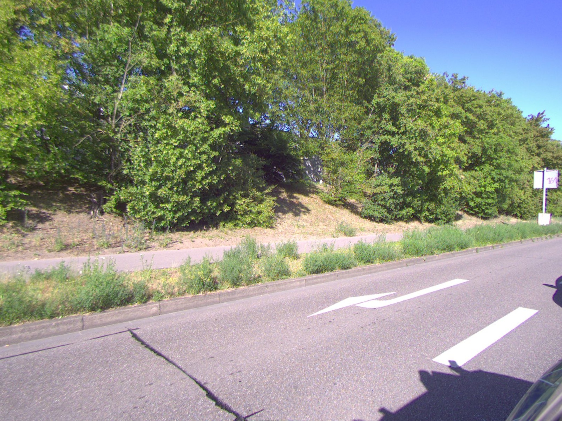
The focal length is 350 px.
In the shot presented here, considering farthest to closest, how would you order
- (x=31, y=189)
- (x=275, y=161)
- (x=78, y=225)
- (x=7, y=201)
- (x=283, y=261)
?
(x=275, y=161) > (x=31, y=189) > (x=78, y=225) > (x=7, y=201) > (x=283, y=261)

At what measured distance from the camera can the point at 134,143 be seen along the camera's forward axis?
38.2ft

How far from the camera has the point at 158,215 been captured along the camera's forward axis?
34.1ft

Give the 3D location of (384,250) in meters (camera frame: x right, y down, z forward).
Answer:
(2.70, 1.00, 9.18)

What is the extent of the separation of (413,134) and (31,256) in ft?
52.2

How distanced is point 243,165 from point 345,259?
6263mm

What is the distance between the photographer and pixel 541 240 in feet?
58.7

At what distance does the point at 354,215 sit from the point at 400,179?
288 cm

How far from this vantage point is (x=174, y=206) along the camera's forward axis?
10187mm

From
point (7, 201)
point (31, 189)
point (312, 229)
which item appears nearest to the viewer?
point (7, 201)

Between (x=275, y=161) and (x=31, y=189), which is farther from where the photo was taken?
(x=275, y=161)

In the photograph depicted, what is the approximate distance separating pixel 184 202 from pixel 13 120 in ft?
14.7

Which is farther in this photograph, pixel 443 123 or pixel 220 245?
pixel 443 123

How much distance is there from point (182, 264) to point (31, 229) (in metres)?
4.31

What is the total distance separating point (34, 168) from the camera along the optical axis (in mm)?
9303

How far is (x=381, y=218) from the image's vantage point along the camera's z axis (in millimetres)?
18628

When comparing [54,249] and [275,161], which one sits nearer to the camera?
[54,249]

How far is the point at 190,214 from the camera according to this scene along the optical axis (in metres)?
10.7

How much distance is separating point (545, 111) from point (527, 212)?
1209 cm

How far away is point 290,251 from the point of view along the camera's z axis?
28.4ft

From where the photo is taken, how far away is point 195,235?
1065 cm

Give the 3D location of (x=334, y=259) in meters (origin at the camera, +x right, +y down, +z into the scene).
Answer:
(1.18, 1.04, 7.77)

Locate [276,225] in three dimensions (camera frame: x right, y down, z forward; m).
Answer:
(-0.16, 0.55, 13.74)
